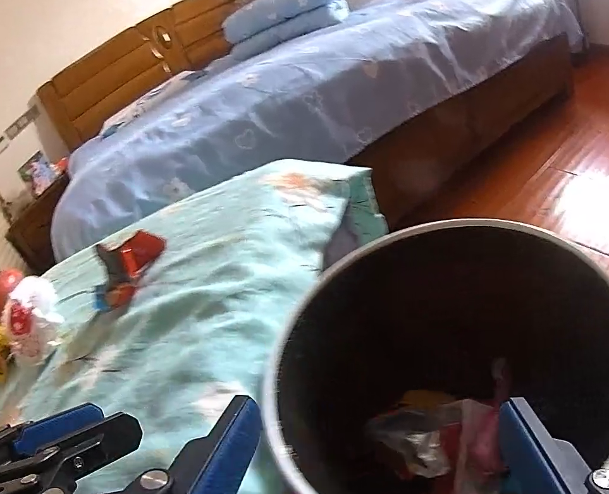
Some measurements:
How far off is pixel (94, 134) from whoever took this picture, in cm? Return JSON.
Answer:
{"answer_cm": 217.8}
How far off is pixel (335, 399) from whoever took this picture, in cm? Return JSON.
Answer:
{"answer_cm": 24.4}
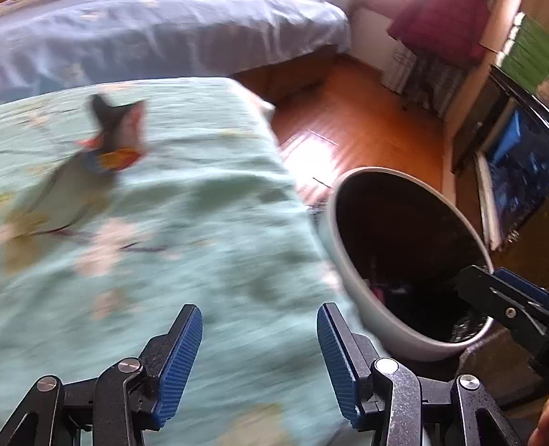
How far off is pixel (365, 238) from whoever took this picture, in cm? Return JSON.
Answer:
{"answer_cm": 34.9}
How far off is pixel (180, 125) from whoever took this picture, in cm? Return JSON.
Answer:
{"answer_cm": 24.0}
